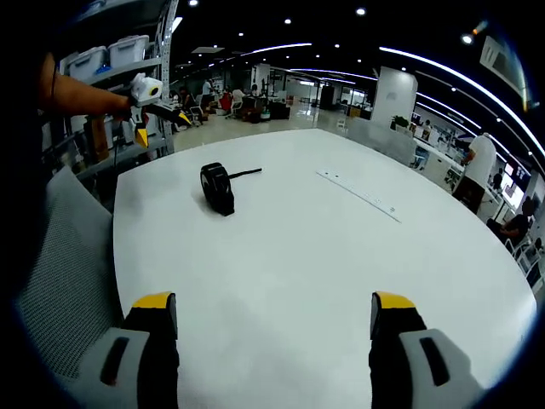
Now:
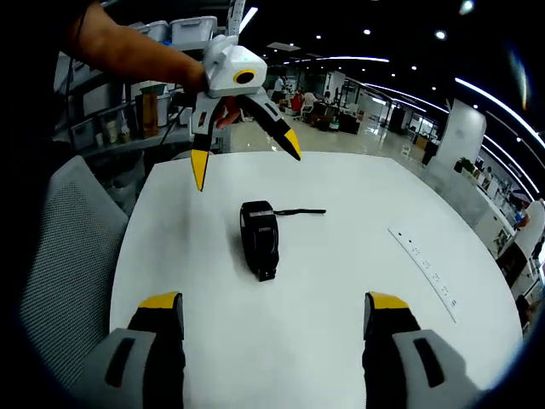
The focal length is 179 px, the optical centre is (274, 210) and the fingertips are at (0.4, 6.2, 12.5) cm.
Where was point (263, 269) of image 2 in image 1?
[225, 209]
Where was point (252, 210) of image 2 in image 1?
[209, 167]
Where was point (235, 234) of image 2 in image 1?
[200, 197]
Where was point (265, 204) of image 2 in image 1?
[218, 164]
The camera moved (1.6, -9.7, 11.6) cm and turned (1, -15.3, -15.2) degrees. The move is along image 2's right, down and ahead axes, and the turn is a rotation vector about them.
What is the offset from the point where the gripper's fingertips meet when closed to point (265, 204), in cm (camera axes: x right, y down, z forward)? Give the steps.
In image 1: (218, 164)
Lens distortion: too large to triangulate
Estimated depth ~ 25.5 cm
Right of the camera ~ -1.2 cm
Down from the camera ~ -0.7 cm
Offset = (right, down, depth) - fingertips = (-1.2, -0.7, 25.5) - (0.4, 6.2, 12.5) = (-1.6, -6.9, 13.0) cm
Between the fingers? no
